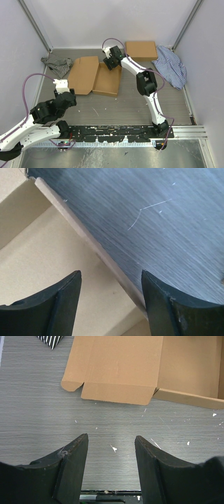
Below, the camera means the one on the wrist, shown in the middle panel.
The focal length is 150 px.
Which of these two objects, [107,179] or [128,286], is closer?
[128,286]

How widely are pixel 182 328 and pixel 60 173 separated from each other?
18.0 centimetres

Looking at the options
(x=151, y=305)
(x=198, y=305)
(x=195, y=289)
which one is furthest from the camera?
(x=195, y=289)

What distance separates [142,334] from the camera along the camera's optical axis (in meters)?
0.204

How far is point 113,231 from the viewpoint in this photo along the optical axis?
18.1 centimetres

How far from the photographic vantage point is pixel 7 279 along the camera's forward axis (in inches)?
7.11

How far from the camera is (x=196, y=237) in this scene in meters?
0.189

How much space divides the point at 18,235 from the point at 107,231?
102mm

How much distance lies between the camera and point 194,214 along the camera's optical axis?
0.606ft

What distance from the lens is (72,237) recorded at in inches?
7.03

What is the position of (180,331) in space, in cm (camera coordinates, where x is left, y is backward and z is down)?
(-3.0, -6.4, 3.4)

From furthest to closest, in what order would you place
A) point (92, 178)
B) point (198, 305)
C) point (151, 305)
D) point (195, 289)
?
point (195, 289) > point (92, 178) > point (151, 305) > point (198, 305)

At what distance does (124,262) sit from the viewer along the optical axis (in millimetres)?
187

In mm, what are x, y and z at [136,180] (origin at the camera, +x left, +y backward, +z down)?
(-29, -174, -82)

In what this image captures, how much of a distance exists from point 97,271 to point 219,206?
6.69 inches

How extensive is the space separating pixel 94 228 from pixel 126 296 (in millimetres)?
95

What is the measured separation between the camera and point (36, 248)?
178mm

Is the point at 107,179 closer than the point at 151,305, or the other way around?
the point at 151,305

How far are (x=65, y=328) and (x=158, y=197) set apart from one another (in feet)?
0.538

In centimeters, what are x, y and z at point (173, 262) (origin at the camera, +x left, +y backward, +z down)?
(-7.8, -19.2, 1.3)

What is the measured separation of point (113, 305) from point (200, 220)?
15.1 centimetres

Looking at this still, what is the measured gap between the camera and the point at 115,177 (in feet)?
0.564
